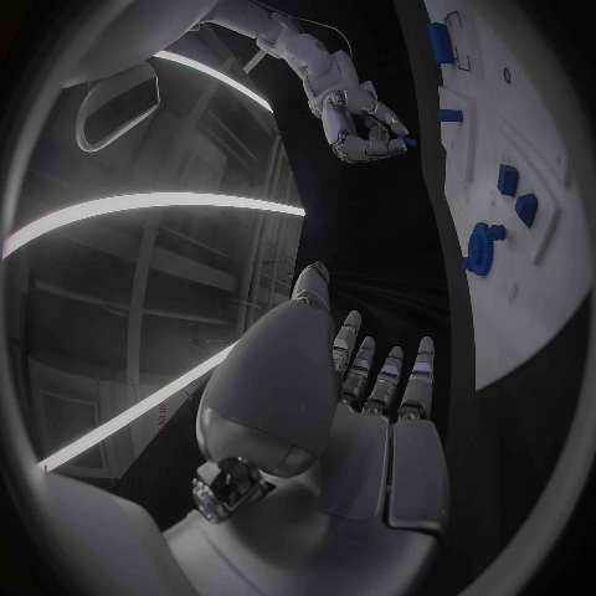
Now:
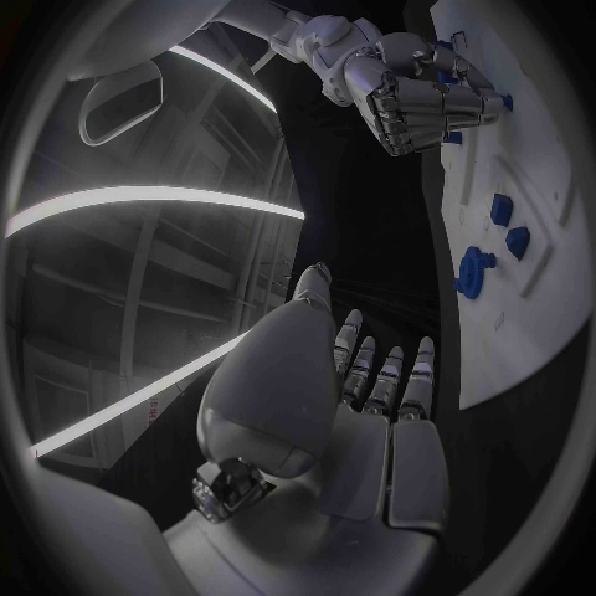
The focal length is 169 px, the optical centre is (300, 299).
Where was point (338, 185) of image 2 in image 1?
[337, 178]
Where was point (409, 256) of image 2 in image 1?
[412, 245]
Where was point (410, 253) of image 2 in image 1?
[413, 242]
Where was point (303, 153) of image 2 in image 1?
[301, 149]
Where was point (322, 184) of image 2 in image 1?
[321, 178]
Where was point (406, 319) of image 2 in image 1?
[412, 308]
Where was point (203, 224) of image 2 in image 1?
[203, 227]
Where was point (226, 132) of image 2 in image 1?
[222, 134]
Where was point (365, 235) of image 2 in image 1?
[367, 227]
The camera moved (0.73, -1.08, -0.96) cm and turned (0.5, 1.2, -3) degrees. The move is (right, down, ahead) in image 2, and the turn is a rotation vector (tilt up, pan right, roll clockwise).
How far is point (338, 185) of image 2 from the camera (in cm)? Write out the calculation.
Same point in image 1: (337, 178)
Lens distortion: too large to triangulate
Estimated depth: about 132.0 cm
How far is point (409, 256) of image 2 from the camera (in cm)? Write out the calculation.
Same point in image 1: (412, 245)
Lens distortion: too large to triangulate
Estimated depth: about 109.9 cm
